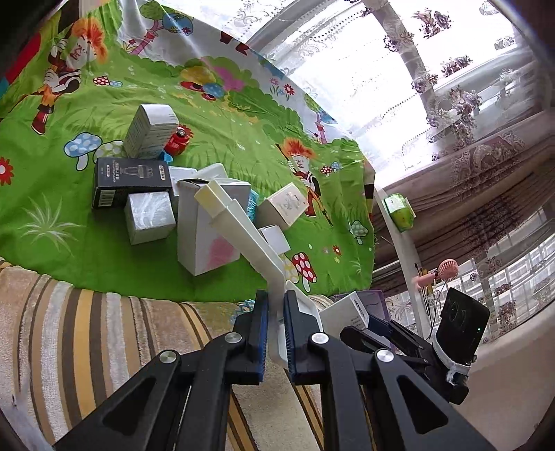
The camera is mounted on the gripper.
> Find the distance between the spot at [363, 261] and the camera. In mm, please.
556 millimetres
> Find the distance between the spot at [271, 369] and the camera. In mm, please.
145 millimetres
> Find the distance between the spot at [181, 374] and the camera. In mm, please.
61 millimetres
